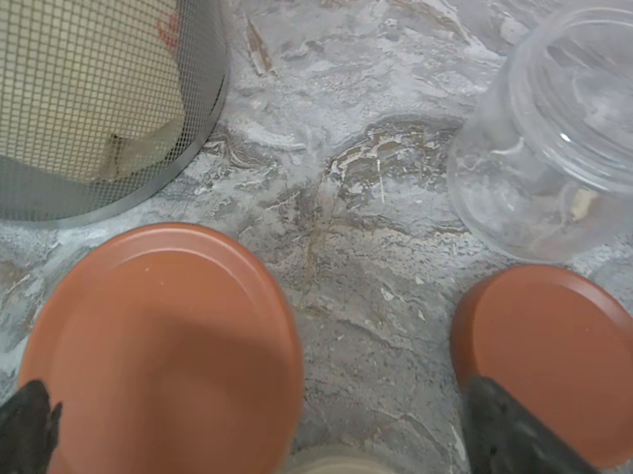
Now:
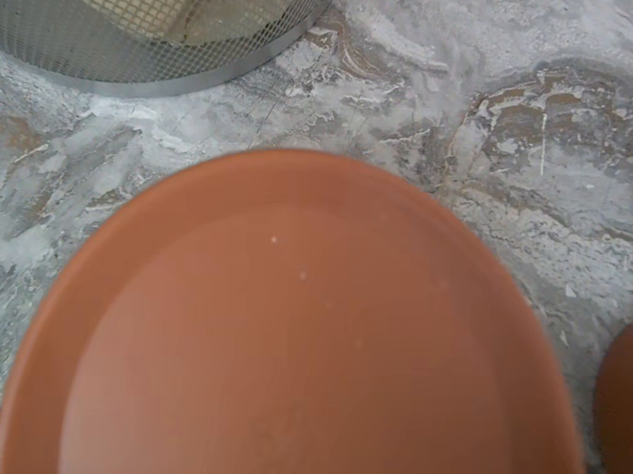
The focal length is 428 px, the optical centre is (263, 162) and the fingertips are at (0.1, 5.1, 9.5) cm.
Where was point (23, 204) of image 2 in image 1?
[16, 322]
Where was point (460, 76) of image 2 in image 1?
[314, 149]
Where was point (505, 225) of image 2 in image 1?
[364, 245]
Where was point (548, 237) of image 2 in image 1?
[396, 245]
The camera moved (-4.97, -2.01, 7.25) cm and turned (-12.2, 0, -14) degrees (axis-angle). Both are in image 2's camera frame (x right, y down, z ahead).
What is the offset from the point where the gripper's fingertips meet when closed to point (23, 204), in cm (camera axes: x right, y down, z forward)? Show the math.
Same point in image 1: (16, 322)
Lens distortion: small, but non-square pixels can throw off triangulation
Estimated depth ≈ 18.0 cm
Right of the camera = (x - centre x) · depth / focal length = (23 - 263) · 18.0 / 428 = -10.1 cm
Down from the camera = (y - centre y) · depth / focal length = (204 - 162) · 18.0 / 428 = 1.8 cm
Offset = (right, down, depth) - fingertips = (-10.1, 1.8, 18.0) - (0.1, 5.1, 9.5) = (-10.2, -3.3, 8.5) cm
Would closing now pinch that exact spot? no
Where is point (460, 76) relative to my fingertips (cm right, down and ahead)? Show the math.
Same point in image 1: (314, 149)
Lens distortion: small
With the camera's turn undone = (314, 149) rotated by (12.2, 0, 14) degrees = (328, 70)
Disparity in x = 328 - 460 = -132 px
Pixels from centre = 328 - 263 = 65 px
Depth = (focal length · move right - pixels from centre · move ahead) / disparity = (428 · (-4.97) - 65 · 7.25) / (-132) = (-2127.16 - 471.25) / (-132) = -2598.41 / (-132) = 19.7 cm
Right of the camera ≈ 9.1 cm
Down from the camera ≈ -3.7 cm
Offset = (right, down, depth) - fingertips = (9.1, -3.7, 19.7) - (0.1, 5.1, 9.5) = (9.0, -8.8, 10.2) cm
Would closing now pinch that exact spot? no
